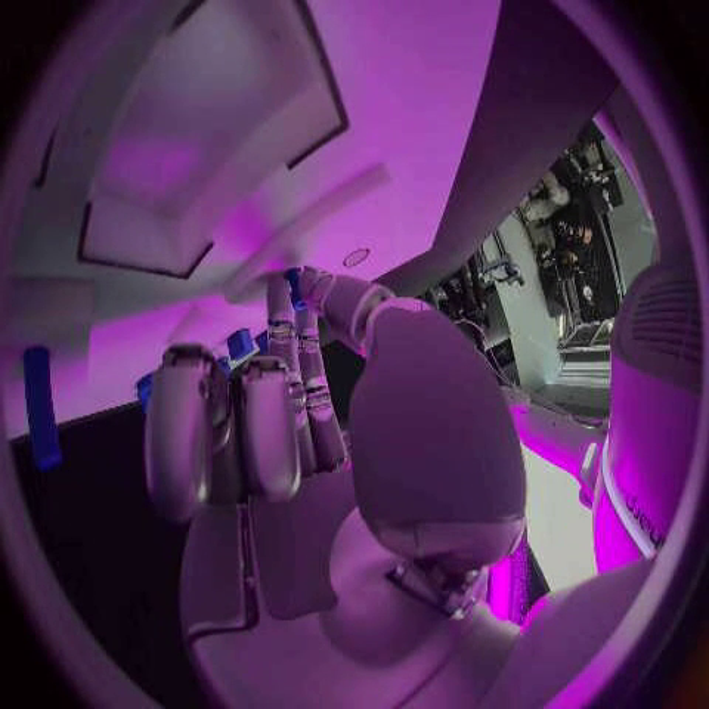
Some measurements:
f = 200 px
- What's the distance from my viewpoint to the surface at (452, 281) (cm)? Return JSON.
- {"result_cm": 57.2}
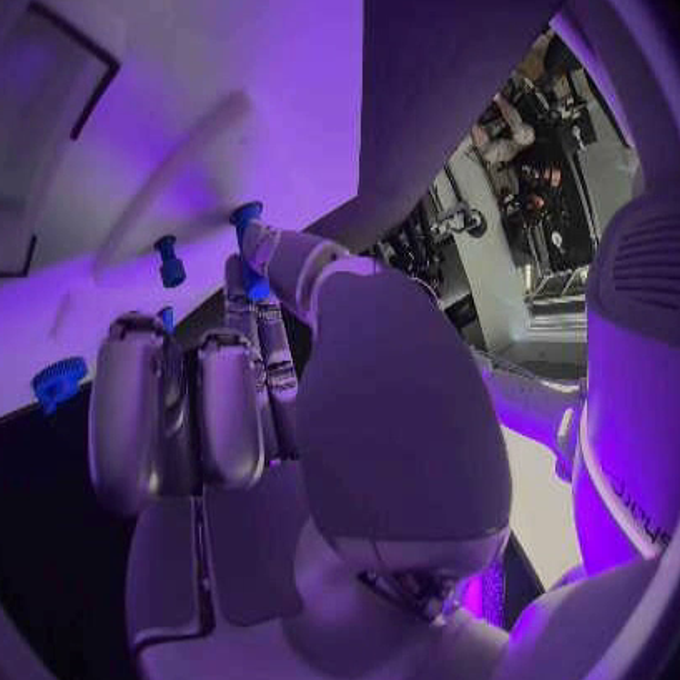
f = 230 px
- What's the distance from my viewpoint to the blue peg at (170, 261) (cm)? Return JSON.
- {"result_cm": 8.9}
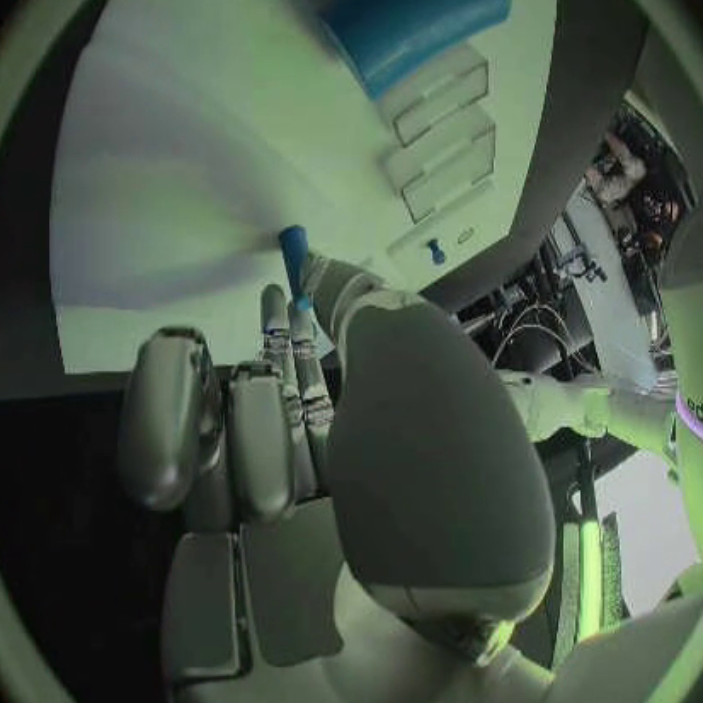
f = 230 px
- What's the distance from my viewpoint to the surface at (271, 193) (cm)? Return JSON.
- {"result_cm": 10.9}
